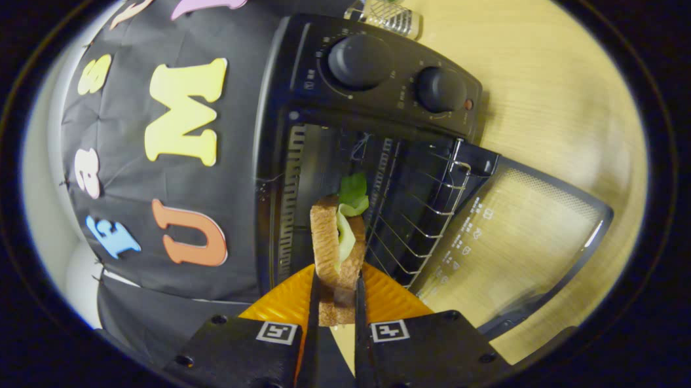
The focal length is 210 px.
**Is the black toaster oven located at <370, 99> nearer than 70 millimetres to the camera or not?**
No.

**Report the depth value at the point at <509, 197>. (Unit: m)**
0.145 metres.

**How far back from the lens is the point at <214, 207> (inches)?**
21.7 inches.

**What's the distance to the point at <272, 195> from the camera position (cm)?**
11.8 centimetres.

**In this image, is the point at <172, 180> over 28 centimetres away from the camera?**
Yes.

